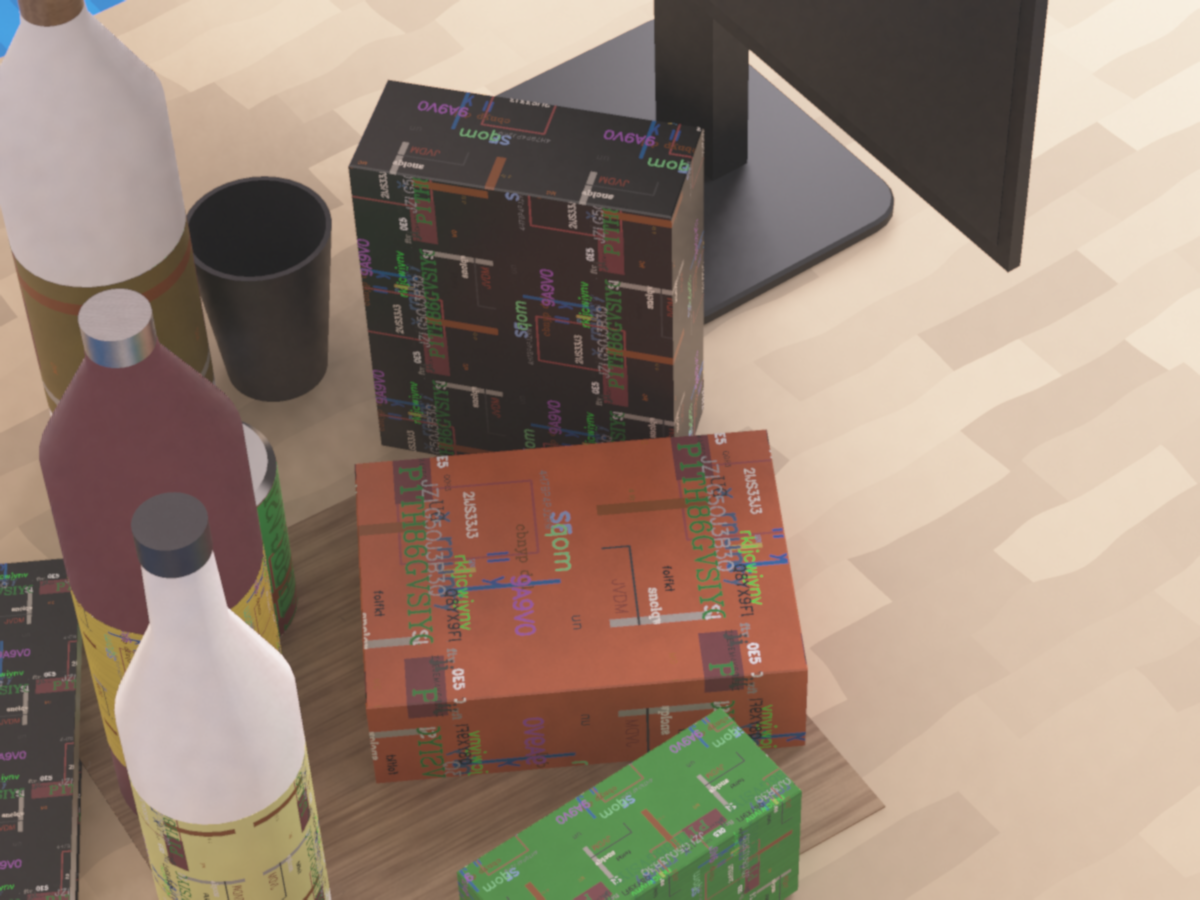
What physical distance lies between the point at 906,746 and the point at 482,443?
0.282 meters

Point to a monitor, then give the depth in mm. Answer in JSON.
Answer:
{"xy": [866, 76], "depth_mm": 1520}

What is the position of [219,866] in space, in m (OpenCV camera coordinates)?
(-0.162, 0.178, 1.301)

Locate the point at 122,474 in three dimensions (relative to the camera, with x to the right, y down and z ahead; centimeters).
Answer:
(-20.0, 1.0, 127.5)

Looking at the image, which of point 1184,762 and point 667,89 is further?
point 667,89

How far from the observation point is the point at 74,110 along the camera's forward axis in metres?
1.421

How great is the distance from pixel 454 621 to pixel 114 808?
18.7 centimetres

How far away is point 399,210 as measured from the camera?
1.485 meters

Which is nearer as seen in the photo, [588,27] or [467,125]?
[467,125]

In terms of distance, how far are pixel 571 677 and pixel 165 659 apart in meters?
0.262

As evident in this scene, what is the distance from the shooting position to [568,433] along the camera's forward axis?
1.575 metres

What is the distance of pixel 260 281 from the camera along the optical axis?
5.121ft

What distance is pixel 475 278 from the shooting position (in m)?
1.507

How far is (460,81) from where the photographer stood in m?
1.815

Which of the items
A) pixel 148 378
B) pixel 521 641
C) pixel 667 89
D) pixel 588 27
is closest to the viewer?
pixel 148 378

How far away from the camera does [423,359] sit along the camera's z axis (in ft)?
5.123

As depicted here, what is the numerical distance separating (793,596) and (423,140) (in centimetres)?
28.4

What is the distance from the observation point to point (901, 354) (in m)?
1.657
